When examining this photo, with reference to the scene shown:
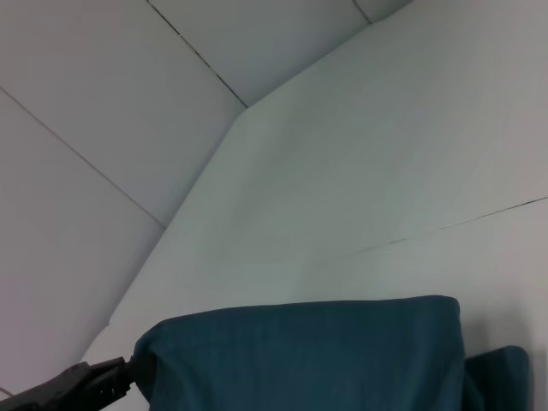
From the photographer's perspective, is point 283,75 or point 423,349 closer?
point 423,349

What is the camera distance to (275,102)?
1070 millimetres

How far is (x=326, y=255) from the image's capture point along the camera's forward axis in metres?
0.516

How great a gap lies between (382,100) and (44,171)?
0.563 meters

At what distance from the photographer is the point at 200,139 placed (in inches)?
44.00

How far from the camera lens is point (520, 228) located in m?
0.362

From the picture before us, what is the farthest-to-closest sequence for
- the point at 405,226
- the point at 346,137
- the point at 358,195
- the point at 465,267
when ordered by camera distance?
the point at 346,137
the point at 358,195
the point at 405,226
the point at 465,267

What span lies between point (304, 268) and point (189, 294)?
227 mm

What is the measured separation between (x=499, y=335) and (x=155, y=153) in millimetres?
829

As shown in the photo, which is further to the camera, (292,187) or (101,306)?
(101,306)

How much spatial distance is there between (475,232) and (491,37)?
0.306 metres

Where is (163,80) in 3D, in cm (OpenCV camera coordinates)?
(-24.0, -26.6, 108.9)

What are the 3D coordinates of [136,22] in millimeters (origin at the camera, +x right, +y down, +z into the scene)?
(-293, -381, 1077)

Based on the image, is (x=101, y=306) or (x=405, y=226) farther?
(x=101, y=306)

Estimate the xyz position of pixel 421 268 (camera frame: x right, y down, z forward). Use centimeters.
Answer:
(11.1, 4.7, 40.5)

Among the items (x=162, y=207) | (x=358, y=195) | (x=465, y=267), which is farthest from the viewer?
(x=162, y=207)

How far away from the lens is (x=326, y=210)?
58.3 cm

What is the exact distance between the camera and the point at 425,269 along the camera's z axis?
0.401m

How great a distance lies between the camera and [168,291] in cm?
75.8

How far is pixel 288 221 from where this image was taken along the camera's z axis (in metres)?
0.634

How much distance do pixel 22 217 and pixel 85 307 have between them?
0.580ft

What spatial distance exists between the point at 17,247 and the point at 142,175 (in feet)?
0.868

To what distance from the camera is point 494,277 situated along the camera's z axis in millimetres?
348
